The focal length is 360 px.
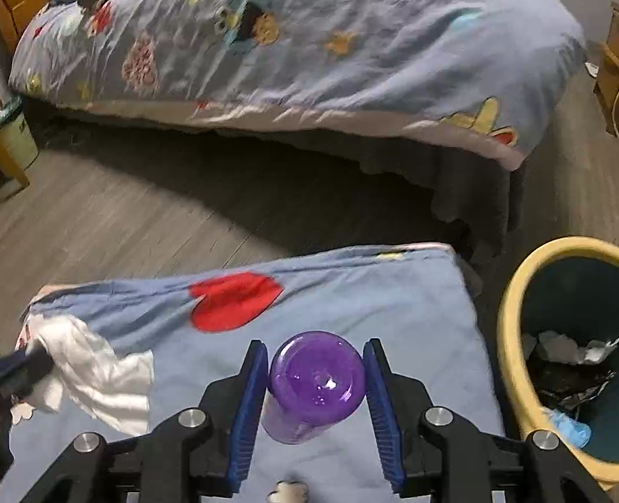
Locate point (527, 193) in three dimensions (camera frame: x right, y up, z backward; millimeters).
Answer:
(525, 146, -736)

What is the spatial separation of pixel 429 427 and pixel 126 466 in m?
0.071

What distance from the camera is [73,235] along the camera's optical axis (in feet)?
2.607

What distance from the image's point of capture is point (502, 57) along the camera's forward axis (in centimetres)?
27.5

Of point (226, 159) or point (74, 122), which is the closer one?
point (226, 159)

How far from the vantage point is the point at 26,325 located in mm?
334

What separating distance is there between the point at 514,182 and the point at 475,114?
22.1 centimetres

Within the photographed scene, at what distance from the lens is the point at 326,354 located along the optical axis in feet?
0.364

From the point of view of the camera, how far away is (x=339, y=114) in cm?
44.1

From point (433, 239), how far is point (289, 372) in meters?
0.614

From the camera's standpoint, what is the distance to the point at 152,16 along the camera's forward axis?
1.986 feet

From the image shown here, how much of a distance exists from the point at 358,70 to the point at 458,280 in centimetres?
29.2

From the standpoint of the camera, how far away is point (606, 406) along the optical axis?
1.051ft

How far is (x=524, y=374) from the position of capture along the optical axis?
0.232 meters

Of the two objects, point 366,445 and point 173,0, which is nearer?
point 366,445

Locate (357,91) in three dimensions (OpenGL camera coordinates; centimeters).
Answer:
(6.0, 20.6, -42.2)

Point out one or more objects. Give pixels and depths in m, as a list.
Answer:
- large bed [320,21]: 0.436 m
- yellow-rimmed blue trash bin [511,327]: 0.260 m
- purple bottle [314,385]: 0.105 m

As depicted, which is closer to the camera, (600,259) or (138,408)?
(138,408)
